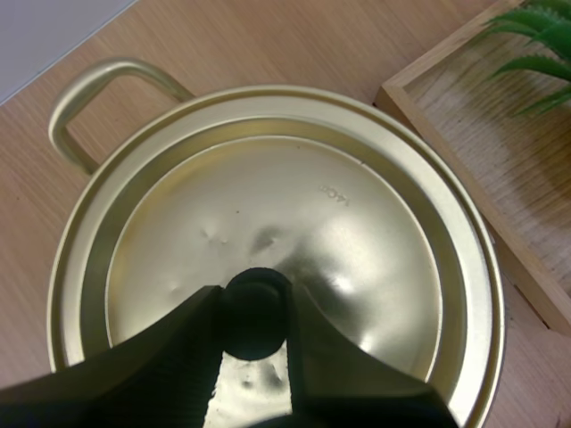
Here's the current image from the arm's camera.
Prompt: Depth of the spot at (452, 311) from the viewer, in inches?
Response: ~5.0in.

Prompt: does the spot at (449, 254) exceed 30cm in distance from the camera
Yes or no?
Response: No.

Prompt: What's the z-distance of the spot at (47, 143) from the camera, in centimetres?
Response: ~22.3cm.

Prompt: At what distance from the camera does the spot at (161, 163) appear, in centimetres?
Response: ~14.1cm.

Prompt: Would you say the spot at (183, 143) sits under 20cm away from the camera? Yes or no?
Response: Yes.

